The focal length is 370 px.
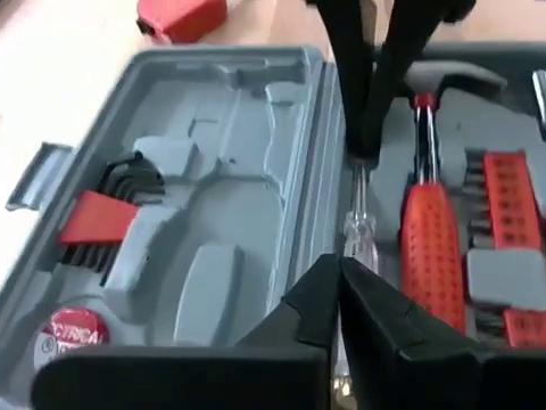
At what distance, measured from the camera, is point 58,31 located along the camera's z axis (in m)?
0.33

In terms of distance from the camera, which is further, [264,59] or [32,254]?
[264,59]

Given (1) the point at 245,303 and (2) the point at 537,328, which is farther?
(1) the point at 245,303

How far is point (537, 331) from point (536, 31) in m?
0.20

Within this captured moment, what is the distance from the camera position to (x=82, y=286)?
177 millimetres

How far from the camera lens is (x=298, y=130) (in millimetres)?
193

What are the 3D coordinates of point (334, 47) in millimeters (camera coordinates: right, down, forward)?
(30, -75, 172)

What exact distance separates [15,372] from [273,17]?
0.878ft

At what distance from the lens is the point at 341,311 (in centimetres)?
9.1

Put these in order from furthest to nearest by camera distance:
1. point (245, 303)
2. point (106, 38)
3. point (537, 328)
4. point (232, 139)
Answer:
point (106, 38) → point (232, 139) → point (245, 303) → point (537, 328)

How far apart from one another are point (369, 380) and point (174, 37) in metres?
0.27

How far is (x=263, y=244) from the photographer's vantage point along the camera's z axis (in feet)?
0.57

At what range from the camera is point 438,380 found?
0.04m

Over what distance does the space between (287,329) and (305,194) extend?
10.6 cm

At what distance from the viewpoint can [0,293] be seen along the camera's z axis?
0.538ft

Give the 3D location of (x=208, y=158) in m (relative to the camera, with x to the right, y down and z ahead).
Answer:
(-0.034, -0.025, 0.204)

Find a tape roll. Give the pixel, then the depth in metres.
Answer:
(71, 336), 0.162 metres

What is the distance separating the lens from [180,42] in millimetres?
275
